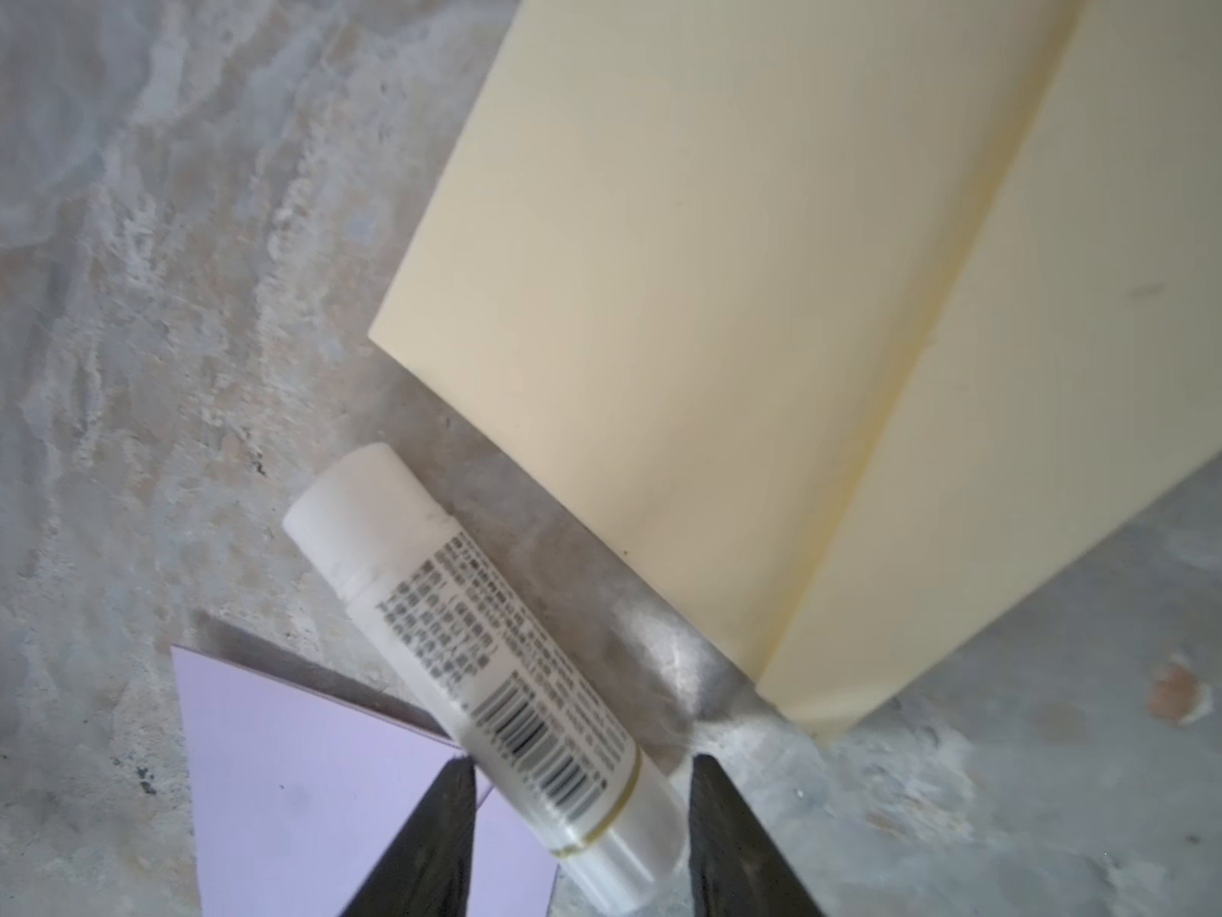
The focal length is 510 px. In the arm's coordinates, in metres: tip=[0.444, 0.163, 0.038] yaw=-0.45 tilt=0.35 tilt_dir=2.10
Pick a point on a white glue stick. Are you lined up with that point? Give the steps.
White glue stick: at (483, 675)
Spot straight below the gripper: (564, 788)
Offset right in the image ~ -0.013 m
Offset up in the image ~ 0.023 m
Image right, in the arm's axes = (cos(yaw), sin(yaw)) = (cos(-0.45), sin(-0.45)) = (0.900, -0.435)
Image up, in the arm's axes = (-sin(yaw), cos(yaw)) = (0.435, 0.900)
Move = offset right * image right + offset up * image up = -0.013 * (0.900, -0.435) + 0.023 * (0.435, 0.900) = (-0.002, 0.026) m
Goal = tip + move = (0.444, 0.163) + (-0.002, 0.026) = (0.442, 0.189) m
Length of the move = sqrt((-0.002)**2 + 0.026**2) = 0.026 m
Lined up (within 0.02 m)? 0.026 >= 0.02, so no
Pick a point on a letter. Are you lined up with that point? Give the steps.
Letter: at (777, 358)
Spot straight below the gripper: (564, 788)
Offset right in the image ~ 0.031 m
Offset up in the image ~ 0.072 m
Image right, in the arm's axes = (cos(yaw), sin(yaw)) = (cos(-0.45), sin(-0.45)) = (0.900, -0.435)
Image up, in the arm's axes = (-sin(yaw), cos(yaw)) = (0.435, 0.900)
Move = offset right * image right + offset up * image up = 0.031 * (0.900, -0.435) + 0.072 * (0.435, 0.900) = (0.059, 0.051) m
Goal = tip + move = (0.444, 0.163) + (0.059, 0.051) = (0.503, 0.214) m
Length of the move = sqrt(0.059**2 + 0.051**2) = 0.078 m
Lined up (within 0.02 m)? 0.078 >= 0.02, so no
